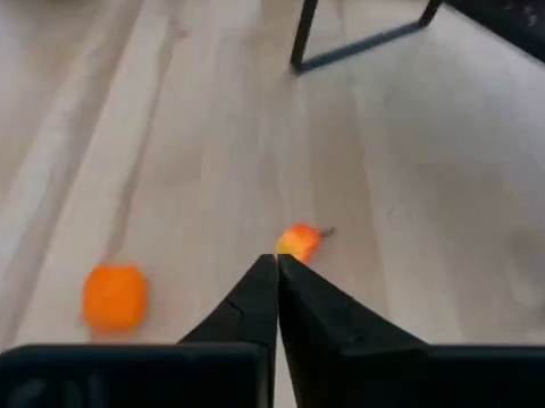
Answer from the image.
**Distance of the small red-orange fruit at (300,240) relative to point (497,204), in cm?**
18.8

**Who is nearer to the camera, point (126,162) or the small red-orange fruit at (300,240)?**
small red-orange fruit at (300,240)

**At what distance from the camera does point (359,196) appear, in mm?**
305

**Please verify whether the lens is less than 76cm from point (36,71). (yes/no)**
yes

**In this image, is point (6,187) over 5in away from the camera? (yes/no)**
yes

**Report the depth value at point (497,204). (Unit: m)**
0.323

